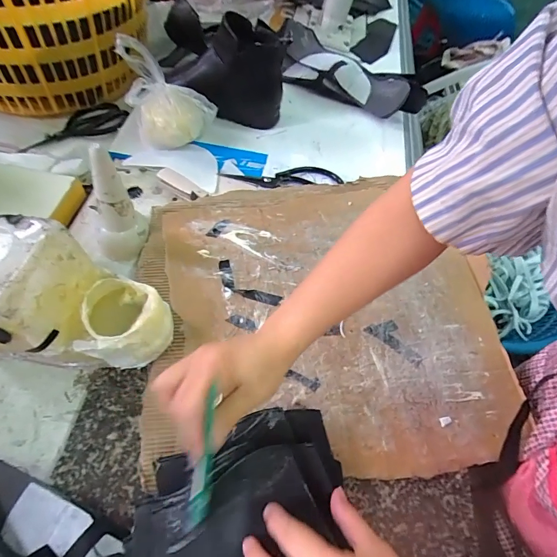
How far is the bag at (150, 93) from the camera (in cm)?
58.1
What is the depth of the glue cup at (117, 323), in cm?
38.7
